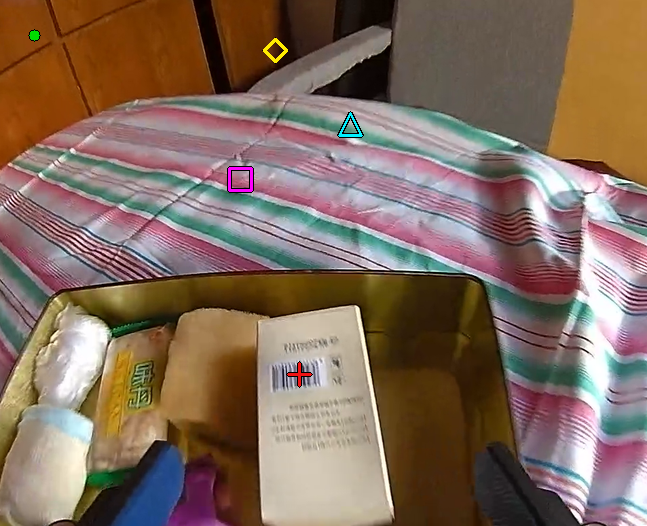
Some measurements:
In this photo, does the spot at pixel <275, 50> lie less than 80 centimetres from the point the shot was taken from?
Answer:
No
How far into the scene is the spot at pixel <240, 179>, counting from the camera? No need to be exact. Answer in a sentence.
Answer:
The spot at pixel <240, 179> sits about 39 centimetres away.
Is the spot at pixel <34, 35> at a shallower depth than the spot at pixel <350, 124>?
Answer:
No
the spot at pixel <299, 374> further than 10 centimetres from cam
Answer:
Yes
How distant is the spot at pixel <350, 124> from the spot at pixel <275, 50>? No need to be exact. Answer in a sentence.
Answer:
That's roughly 99 centimetres.
